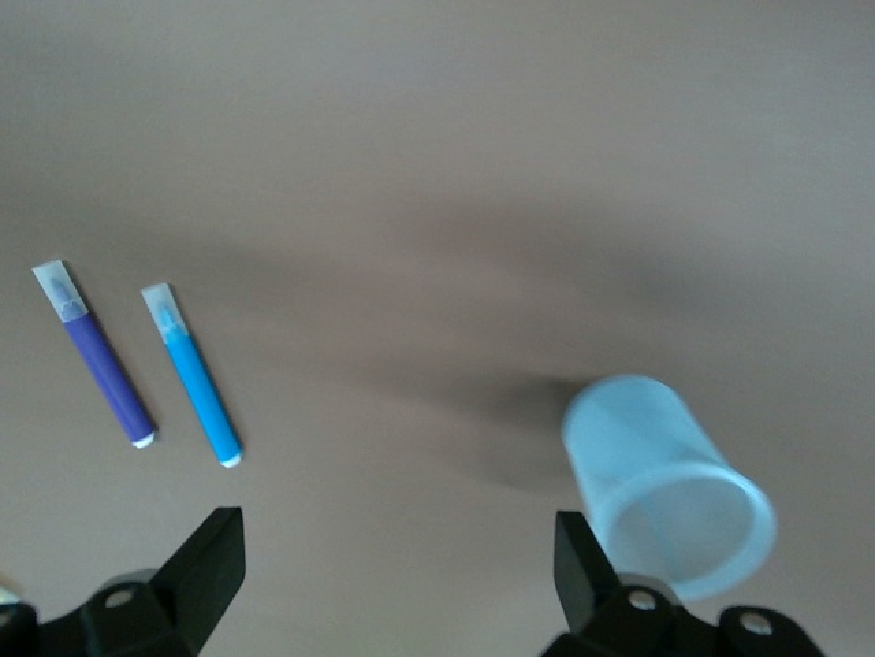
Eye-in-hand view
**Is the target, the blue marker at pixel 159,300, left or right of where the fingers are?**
left

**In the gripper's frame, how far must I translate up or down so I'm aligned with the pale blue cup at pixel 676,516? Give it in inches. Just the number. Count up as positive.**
-2.9

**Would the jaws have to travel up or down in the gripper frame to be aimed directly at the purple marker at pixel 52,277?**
up

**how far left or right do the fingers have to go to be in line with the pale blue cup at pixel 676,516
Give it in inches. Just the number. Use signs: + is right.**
+6.2

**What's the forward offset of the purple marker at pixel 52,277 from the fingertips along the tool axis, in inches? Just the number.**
6.4

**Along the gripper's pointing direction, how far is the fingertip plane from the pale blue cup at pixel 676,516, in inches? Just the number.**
6.1

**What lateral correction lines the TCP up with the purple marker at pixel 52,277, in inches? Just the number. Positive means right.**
-8.7

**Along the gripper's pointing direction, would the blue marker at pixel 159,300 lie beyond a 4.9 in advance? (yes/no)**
Yes

